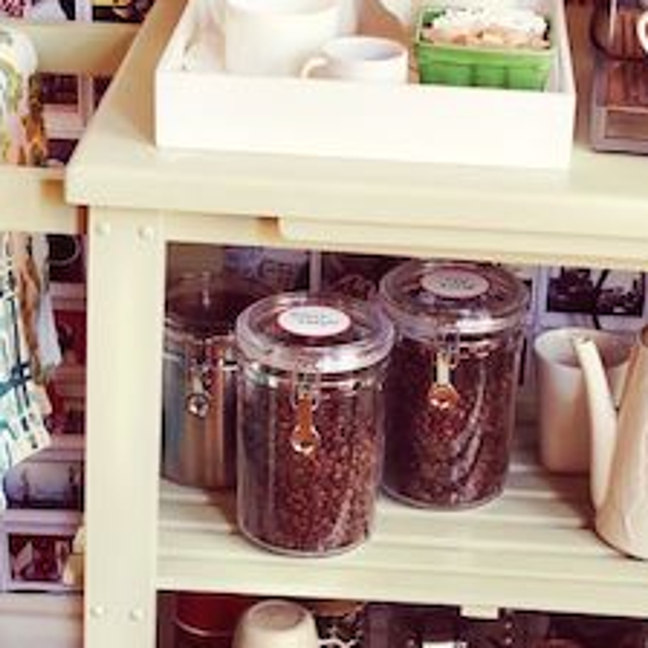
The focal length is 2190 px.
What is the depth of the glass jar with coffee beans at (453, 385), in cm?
201.8
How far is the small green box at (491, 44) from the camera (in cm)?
180.1
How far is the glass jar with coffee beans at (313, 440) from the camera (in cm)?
194.0
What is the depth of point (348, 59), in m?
1.80
